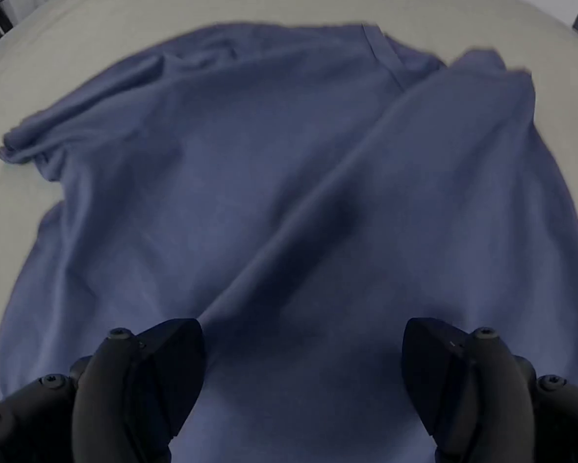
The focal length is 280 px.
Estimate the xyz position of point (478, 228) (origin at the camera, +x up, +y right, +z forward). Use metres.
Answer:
(-0.001, 0.123, 0.154)

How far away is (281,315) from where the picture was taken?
14.0cm

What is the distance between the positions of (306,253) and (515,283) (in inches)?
5.58

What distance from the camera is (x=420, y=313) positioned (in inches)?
5.45

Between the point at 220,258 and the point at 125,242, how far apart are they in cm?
6.3

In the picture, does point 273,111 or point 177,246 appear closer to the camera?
point 177,246

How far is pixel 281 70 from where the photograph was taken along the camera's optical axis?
198mm

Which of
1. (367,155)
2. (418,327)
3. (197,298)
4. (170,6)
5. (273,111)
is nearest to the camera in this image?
(418,327)

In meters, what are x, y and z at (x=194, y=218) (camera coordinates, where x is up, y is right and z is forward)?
(0.007, -0.056, 0.159)

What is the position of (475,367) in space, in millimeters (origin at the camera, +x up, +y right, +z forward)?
(-43, 55, 66)

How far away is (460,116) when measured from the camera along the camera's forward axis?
171mm

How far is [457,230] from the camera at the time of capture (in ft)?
0.504

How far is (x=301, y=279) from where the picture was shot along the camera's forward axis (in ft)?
0.474

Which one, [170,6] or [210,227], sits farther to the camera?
[170,6]

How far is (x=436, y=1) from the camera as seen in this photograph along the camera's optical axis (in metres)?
0.283

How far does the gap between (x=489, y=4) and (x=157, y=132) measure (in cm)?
66.2

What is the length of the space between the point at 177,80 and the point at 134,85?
0.052 meters

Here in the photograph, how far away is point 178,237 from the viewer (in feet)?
0.509

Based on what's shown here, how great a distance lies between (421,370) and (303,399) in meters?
0.059

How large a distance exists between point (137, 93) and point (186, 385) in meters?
0.211

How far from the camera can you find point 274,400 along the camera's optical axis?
4.84 inches

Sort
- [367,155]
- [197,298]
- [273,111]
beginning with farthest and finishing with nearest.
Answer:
[273,111] → [367,155] → [197,298]

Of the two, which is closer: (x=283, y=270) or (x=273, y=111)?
(x=283, y=270)
